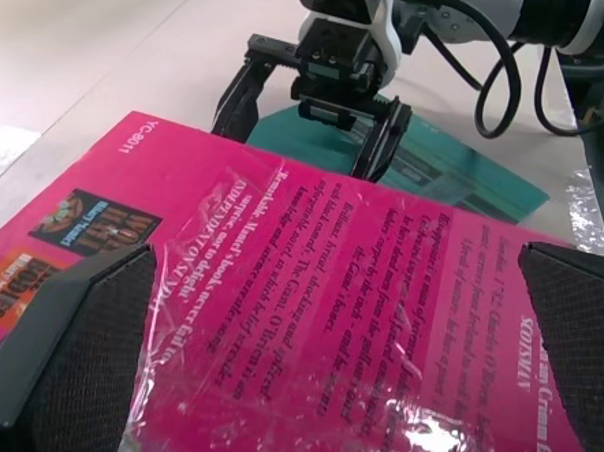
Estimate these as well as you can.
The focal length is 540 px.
Prompt: what is distance of the point at (275, 327) to the camera
Response: approximately 0.197 metres

Prompt: How much distance separates the camera from the point at (436, 247)?
Response: approximately 0.234 metres

Prompt: Say the depth of the point at (585, 320).
Response: approximately 0.083 metres

Prompt: What's the range from the camera to the point at (347, 6)?
Response: approximately 0.270 metres

Prompt: What's the distance from my viewpoint to the point at (217, 250)?
Response: approximately 0.221 metres

